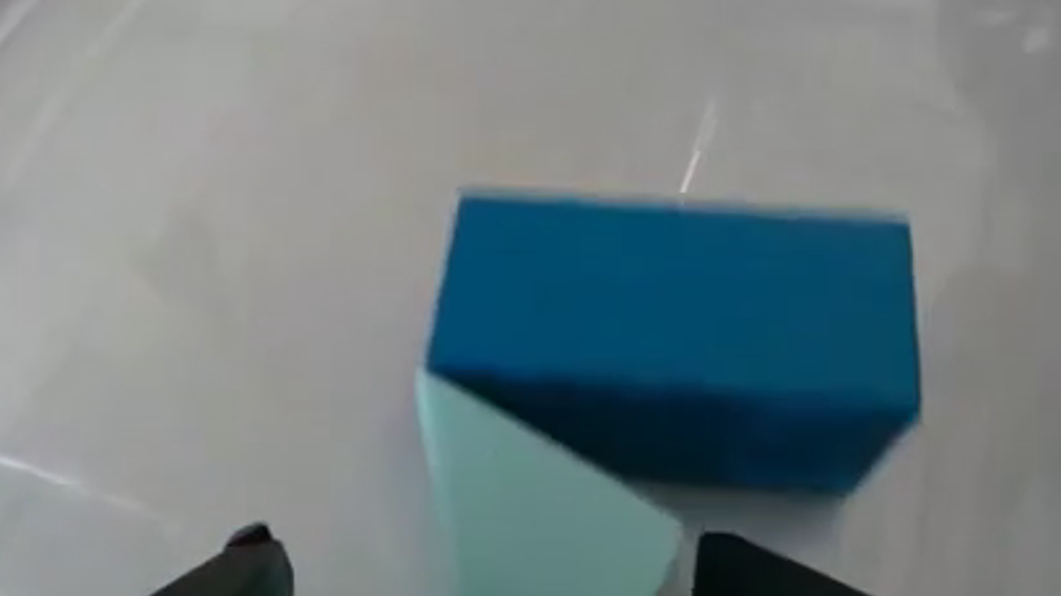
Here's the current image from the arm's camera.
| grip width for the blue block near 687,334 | 3.7 cm |
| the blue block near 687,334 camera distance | 9.9 cm |
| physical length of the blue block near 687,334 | 5.5 cm |
